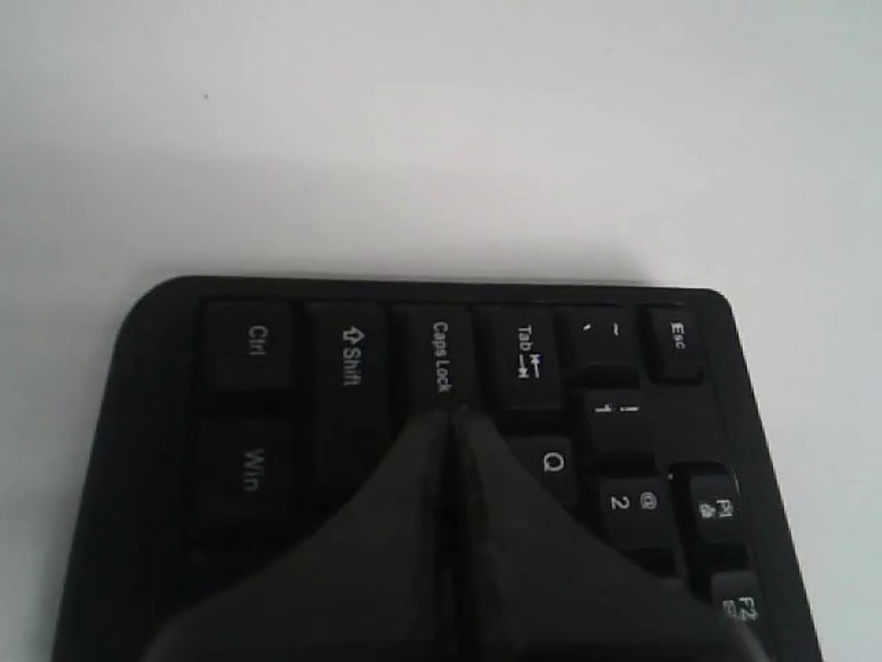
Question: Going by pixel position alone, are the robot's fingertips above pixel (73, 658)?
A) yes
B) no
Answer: A)

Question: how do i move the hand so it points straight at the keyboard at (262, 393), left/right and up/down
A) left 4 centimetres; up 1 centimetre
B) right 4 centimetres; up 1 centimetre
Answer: A)

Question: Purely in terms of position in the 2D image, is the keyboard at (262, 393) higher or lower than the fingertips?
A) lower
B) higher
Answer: B)

